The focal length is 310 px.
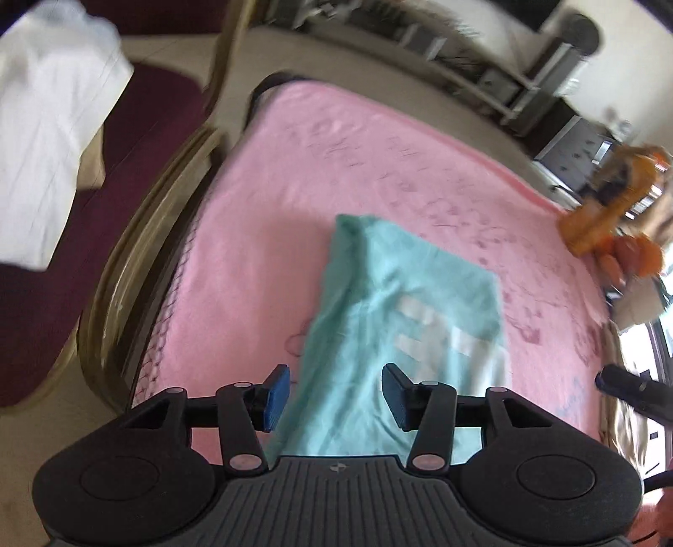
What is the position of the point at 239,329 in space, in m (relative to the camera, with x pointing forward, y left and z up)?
(0.204, 0.066, -0.021)

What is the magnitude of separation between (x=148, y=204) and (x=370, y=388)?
0.214 metres

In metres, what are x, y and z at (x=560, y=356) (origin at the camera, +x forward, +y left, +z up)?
(0.321, -0.282, -0.074)

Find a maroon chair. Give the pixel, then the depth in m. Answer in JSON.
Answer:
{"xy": [105, 235], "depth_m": 0.162}

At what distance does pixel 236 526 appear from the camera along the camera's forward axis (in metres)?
0.042

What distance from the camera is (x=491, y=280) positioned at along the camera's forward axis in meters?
0.308

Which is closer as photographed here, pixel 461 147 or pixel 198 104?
pixel 198 104

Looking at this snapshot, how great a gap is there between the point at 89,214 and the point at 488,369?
0.334 metres

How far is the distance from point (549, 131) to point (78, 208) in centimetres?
264.4

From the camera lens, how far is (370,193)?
1.051 feet

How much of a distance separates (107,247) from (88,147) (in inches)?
2.71

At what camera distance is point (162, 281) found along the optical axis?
0.666ft

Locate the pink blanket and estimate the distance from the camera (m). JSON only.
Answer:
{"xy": [294, 177], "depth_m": 0.291}

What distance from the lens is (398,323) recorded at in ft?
0.793

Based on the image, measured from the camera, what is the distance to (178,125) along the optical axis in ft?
0.757

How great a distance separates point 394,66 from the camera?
177.6 cm

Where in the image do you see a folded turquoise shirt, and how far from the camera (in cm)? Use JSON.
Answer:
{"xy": [390, 319], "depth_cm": 24.0}

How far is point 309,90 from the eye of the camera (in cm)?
39.2

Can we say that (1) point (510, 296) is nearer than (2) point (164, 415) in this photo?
No

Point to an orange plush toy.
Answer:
[609,219]

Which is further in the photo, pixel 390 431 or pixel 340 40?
pixel 340 40
